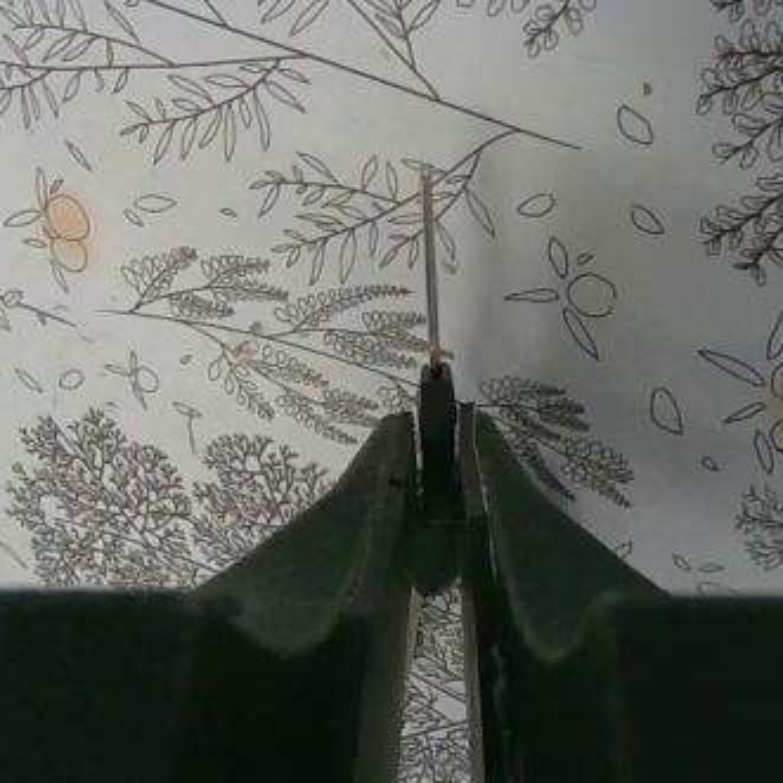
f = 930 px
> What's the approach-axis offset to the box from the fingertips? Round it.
I can't spot any box.
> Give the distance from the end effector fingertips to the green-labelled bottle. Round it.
This image doesn't seem to have a green-labelled bottle in it.
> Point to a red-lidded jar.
I don't see any red-lidded jar in this image.
